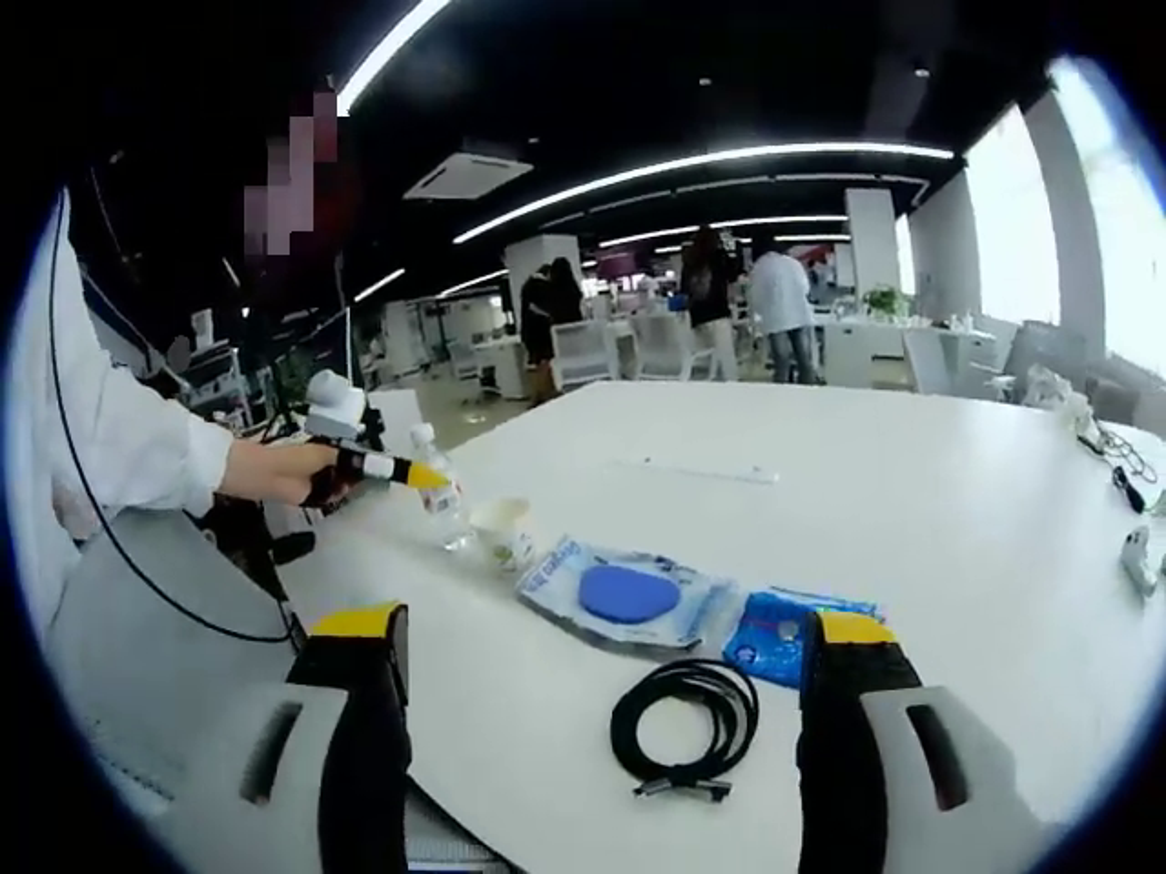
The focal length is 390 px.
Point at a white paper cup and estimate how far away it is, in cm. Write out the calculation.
Location: (500, 523)
Edge pixels: (477, 539), (530, 533)
Size in pixels = √((530 - 477)² + (539 - 533)²) = 53 px
Actual size ≈ 5.9 cm
Distance from the camera = focal length × actual size / size in pixels = 390 × 5.9 / 53 = 43.4 cm
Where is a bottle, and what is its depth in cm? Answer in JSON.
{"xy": [443, 501], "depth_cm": 47.0}
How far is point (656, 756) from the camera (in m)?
0.20
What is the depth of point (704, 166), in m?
3.78
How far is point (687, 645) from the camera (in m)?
0.28
